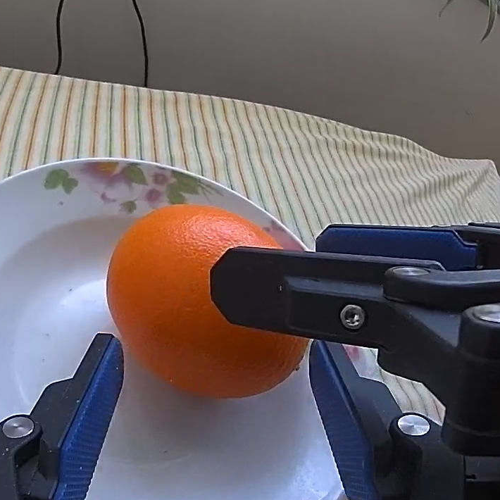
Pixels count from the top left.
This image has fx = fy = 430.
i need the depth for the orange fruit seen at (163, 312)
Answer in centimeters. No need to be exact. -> Somewhere near 13cm.
